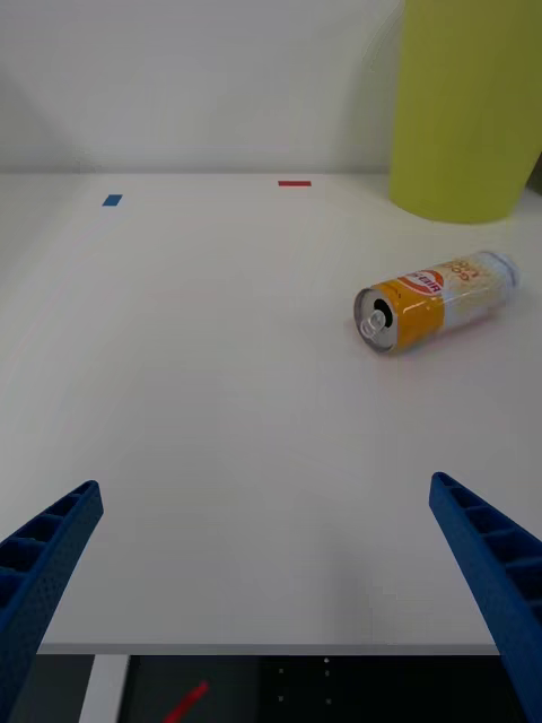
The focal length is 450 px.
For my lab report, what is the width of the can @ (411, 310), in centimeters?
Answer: It measures about 4.9 cm.
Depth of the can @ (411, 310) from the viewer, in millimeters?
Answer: Maybe 320 mm.
